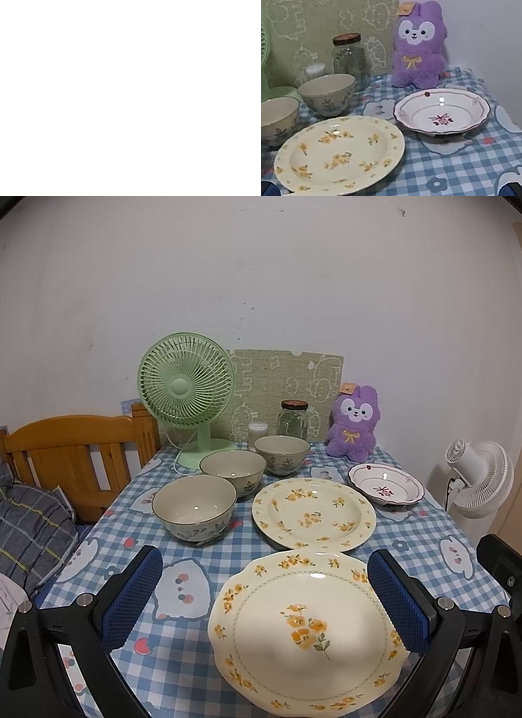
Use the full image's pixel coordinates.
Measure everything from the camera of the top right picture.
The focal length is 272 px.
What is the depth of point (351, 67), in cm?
66.0
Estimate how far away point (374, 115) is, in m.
0.56
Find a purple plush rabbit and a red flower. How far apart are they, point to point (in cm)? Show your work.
Purple plush rabbit: pixel (419, 49), depth: about 63.0 cm
Red flower: pixel (442, 122), depth: about 49.7 cm
Gap across the image: about 16.7 cm
Depth gap = 63.0 - 49.7 = 13.3 cm
Straight-line distance = sqrt(gap across the image^2 + depth gap^2) = sqrt(16.7^2 + 13.3^2) = 21.3 cm
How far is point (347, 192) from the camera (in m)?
0.32
